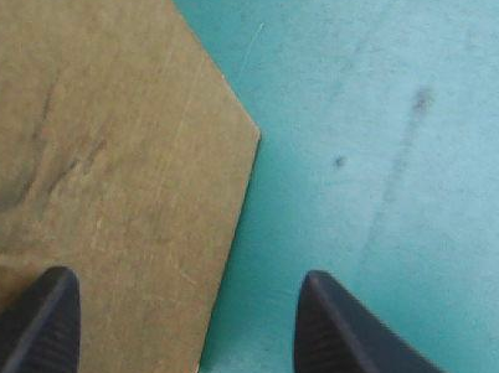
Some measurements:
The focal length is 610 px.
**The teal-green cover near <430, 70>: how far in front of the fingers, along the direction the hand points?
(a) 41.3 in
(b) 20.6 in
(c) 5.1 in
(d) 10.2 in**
(c) 5.1 in

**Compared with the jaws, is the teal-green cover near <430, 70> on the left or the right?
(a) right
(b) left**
(a) right

